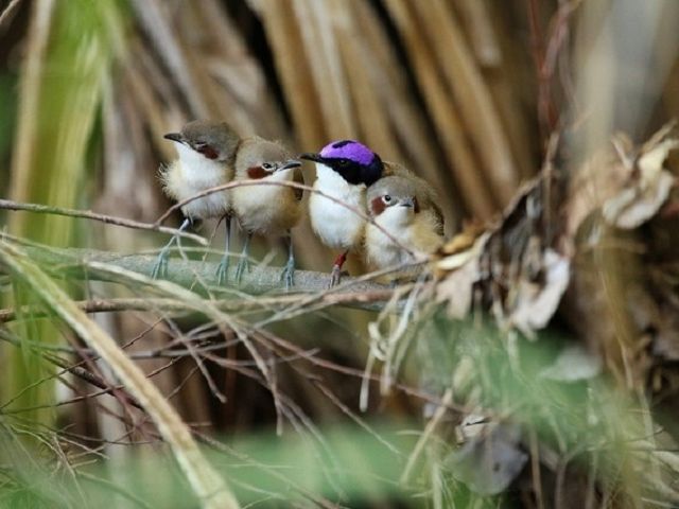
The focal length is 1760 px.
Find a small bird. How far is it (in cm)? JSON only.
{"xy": [198, 177], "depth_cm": 71.9}
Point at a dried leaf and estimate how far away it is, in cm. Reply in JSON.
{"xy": [643, 190], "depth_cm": 63.9}
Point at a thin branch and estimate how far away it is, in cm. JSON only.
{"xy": [204, 269], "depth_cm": 67.6}
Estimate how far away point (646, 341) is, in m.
0.65
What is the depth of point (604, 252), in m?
0.65
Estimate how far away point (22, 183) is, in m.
0.78
